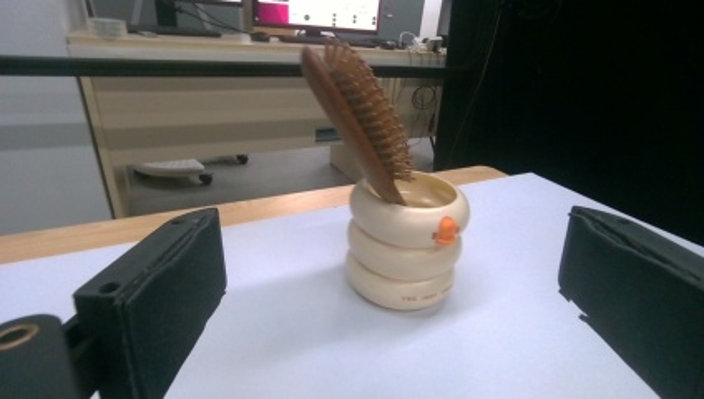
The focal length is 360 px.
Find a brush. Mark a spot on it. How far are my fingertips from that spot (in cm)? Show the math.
Where the fingertips would meet: pixel (383, 223), depth ≈ 11.4 cm
Brush: pixel (337, 73), depth ≈ 22.9 cm
Ahead = object depth − fingertip depth = 22.9 − 11.4 = 11.5 cm
Right of the fingertips ≈ -1.9 cm
Down from the fingertips ≈ -8.7 cm
Total distance = √(ahead² + right² + down²) = √(11.5² + (-1.9)² + (-8.7)²) = 14.5 cm
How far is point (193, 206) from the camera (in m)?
1.70
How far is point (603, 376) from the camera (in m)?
0.27
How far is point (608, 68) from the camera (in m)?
1.19
